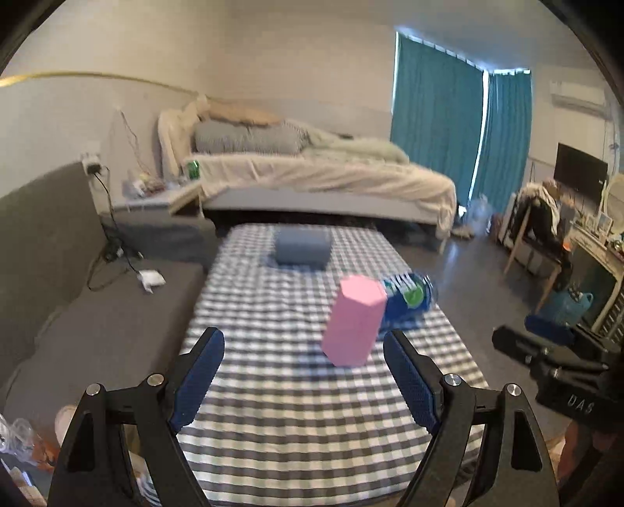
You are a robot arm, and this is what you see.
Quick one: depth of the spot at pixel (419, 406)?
0.07 meters
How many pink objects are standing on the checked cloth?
Just one.
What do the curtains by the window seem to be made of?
They seem to be made of fabric.
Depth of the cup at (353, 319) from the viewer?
0.24 meters
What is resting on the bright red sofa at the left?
The sofa is grey, not red; a white plug or adapter and a dark cable are on it.
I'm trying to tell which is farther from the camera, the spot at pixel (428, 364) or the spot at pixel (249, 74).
the spot at pixel (249, 74)
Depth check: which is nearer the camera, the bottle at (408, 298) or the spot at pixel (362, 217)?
the bottle at (408, 298)
